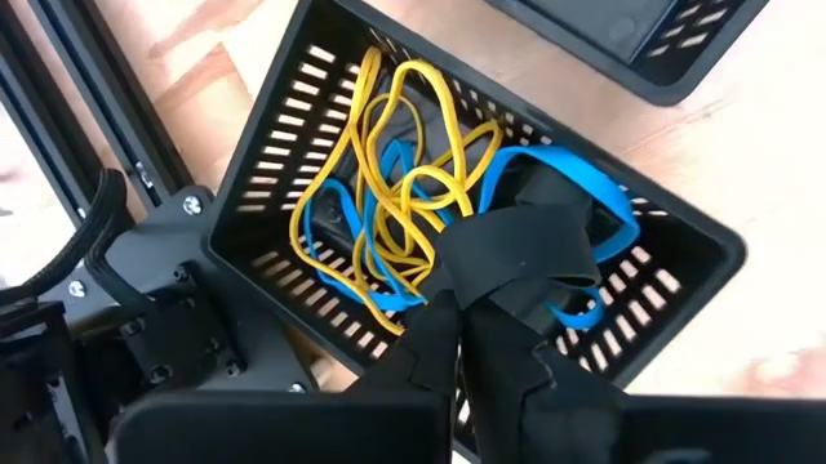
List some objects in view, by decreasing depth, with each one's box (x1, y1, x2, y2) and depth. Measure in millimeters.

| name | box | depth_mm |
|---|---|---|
| blue strap | [303, 139, 453, 312] | 180 |
| black plastic basket | [487, 0, 768, 106] | 137 |
| black plastic basket | [208, 0, 745, 385] | 131 |
| blue strap | [478, 146, 640, 330] | 121 |

